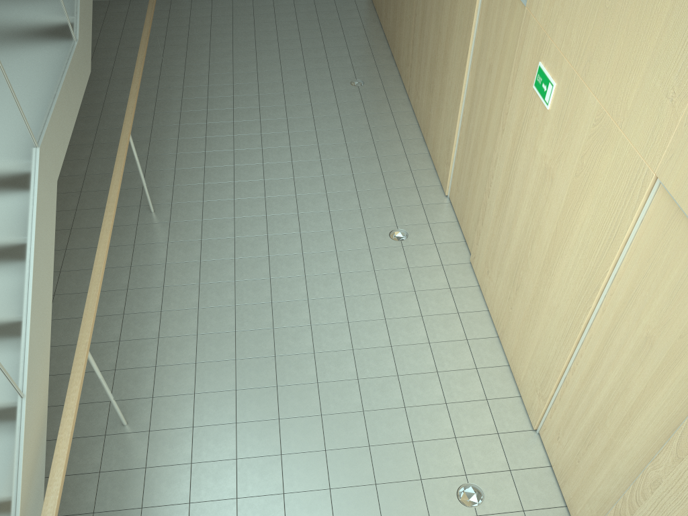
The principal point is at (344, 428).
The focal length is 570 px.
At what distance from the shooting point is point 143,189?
6082mm

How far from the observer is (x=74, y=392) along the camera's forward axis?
3.39 metres

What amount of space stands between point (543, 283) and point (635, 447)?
4.53 ft

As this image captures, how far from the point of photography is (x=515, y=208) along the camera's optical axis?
13.8ft

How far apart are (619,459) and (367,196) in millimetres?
4059

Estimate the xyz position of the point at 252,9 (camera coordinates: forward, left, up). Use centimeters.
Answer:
(890, 142, 654)

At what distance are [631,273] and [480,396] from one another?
169 cm

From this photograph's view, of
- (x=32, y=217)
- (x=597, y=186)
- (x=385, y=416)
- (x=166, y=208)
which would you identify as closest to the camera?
(x=597, y=186)

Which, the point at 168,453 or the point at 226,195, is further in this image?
the point at 226,195

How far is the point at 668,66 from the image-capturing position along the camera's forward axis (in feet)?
8.02

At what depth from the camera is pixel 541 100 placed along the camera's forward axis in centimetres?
361

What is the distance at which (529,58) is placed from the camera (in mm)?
3752

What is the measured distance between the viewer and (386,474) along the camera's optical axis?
405cm

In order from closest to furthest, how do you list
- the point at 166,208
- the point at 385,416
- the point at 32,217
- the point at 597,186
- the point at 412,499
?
1. the point at 597,186
2. the point at 32,217
3. the point at 412,499
4. the point at 385,416
5. the point at 166,208

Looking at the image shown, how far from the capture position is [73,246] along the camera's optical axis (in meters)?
5.53

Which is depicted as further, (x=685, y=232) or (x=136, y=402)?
(x=136, y=402)

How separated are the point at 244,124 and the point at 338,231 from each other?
2369 millimetres

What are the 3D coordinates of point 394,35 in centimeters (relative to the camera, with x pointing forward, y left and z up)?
(768, -68, 530)

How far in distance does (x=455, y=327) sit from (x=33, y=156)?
3.27 metres

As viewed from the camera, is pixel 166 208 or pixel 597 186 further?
pixel 166 208

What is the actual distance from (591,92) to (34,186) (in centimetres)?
320

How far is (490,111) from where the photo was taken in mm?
4603

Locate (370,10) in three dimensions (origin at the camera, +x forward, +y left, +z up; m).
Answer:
(8.87, -0.41, 6.50)
